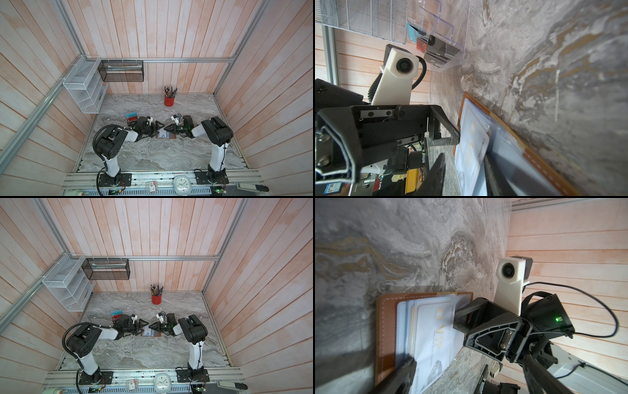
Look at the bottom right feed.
Gripper needs to go left or right to reach the whitish card at x=433, y=333? Answer: left
How far does the hand have to reach forward to get level with the whitish card at x=433, y=333 (cm)? Answer: ~2.7cm
